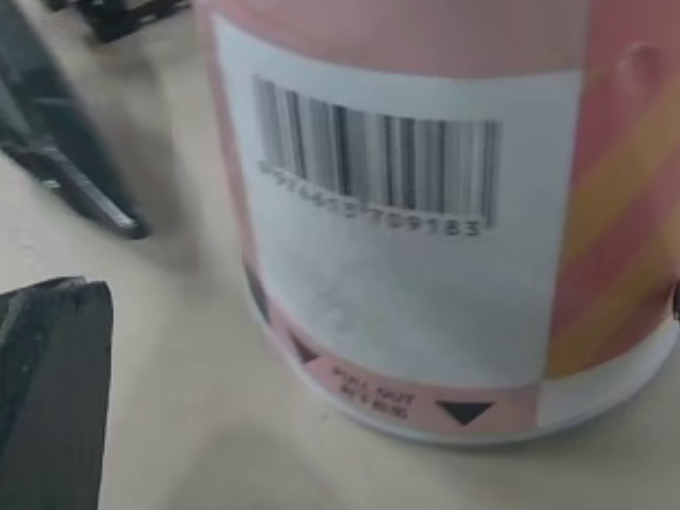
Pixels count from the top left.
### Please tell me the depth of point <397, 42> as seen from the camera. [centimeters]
7.1

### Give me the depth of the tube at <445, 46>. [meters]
0.071

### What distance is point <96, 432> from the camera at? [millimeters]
94

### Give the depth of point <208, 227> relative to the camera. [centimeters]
14.4

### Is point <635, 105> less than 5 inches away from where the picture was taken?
yes

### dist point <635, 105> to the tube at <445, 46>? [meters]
0.019

